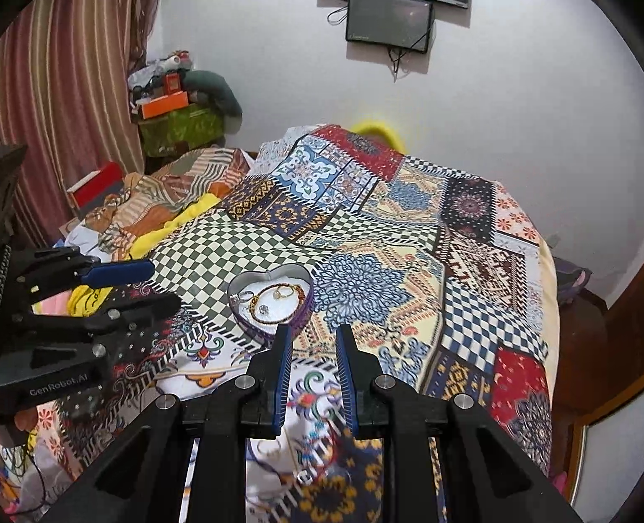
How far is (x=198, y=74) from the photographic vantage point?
1093mm

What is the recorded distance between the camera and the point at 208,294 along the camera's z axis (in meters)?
0.322

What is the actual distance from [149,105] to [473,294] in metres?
1.643

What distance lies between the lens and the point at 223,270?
34.7 centimetres

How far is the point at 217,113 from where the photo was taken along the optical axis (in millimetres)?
1401

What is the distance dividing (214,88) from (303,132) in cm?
106.2

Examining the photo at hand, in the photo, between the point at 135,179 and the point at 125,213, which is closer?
the point at 125,213

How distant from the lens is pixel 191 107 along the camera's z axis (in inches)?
47.09

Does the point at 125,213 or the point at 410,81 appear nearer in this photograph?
the point at 125,213

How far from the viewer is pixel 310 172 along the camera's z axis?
55.5 centimetres

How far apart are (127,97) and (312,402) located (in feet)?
6.420

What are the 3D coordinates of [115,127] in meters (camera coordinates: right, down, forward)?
(-1.334, -0.899, 1.115)

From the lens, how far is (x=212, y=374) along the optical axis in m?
0.238

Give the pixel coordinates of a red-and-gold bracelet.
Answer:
(296, 310)

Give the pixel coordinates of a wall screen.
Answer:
(389,22)

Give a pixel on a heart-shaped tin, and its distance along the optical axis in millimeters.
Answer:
[295,274], 311 millimeters

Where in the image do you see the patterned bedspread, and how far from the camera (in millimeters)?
(243, 247), 383 millimeters

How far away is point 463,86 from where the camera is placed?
2.931ft

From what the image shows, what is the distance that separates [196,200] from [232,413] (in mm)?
931

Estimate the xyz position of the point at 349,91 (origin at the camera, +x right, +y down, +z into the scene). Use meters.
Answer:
(0.158, -0.900, 1.155)

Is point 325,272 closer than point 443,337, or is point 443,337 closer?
point 443,337
